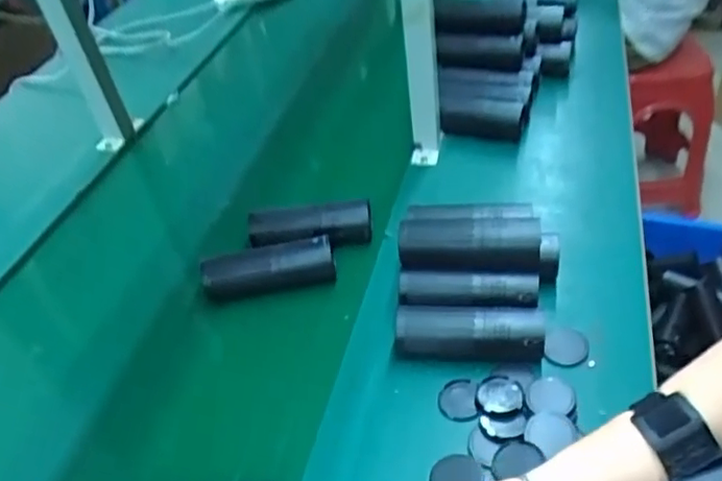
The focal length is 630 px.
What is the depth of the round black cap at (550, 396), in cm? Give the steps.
Opposite edges: (525, 396), (575, 396)
True span ≈ 5.1 cm
Apparent span = 575 - 525 = 50 px
Depth = focal length * true span / apparent span = 630 * 5.1 / 50 = 64.3 cm
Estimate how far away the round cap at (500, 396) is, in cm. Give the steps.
Opposite edges: (475, 396), (524, 396)
True span ≈ 5.0 cm
Apparent span = 524 - 475 = 49 px
Depth = focal length * true span / apparent span = 630 * 5.0 / 49 = 64.3 cm
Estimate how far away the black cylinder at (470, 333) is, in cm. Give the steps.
Opposite edges: (394, 332), (545, 335)
True span ≈ 16.7 cm
Apparent span = sqrt((545 - 394)^2 + (335 - 332)^2) = 151 px
Depth = focal length * true span / apparent span = 630 * 16.7 / 151 = 69.7 cm
